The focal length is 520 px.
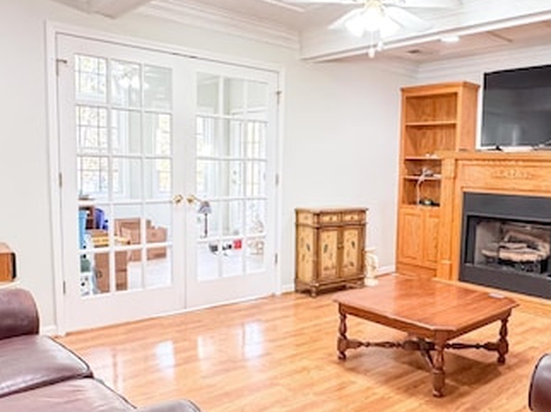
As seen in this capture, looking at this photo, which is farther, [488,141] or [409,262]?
[409,262]

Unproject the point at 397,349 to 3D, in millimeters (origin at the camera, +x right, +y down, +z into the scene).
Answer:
(838, 975, 3434)

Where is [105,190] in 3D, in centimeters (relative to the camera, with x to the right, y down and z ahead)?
(-122, -11, 410)

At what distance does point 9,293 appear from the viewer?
246 cm

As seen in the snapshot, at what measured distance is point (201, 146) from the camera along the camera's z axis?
454cm

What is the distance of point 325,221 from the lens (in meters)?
4.99

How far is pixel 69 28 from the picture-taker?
3.86 meters

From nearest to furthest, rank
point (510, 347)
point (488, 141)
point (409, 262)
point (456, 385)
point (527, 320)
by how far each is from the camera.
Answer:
point (456, 385)
point (510, 347)
point (527, 320)
point (488, 141)
point (409, 262)

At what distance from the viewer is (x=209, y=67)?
14.8 feet

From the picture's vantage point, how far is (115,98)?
409cm

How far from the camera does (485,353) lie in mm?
3344

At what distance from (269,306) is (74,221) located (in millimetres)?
1715

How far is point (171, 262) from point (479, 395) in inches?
105

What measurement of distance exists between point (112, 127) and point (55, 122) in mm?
379

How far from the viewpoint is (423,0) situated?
2980mm

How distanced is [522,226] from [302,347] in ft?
8.28

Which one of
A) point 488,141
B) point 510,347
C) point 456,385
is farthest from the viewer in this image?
point 488,141

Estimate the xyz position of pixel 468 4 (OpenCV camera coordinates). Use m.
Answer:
(1.38, -1.43, 3.60)

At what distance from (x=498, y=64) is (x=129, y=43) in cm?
349

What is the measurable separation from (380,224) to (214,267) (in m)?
2.14

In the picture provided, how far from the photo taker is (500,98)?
15.5 ft

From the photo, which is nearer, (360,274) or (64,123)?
(64,123)

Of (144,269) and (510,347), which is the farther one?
(144,269)
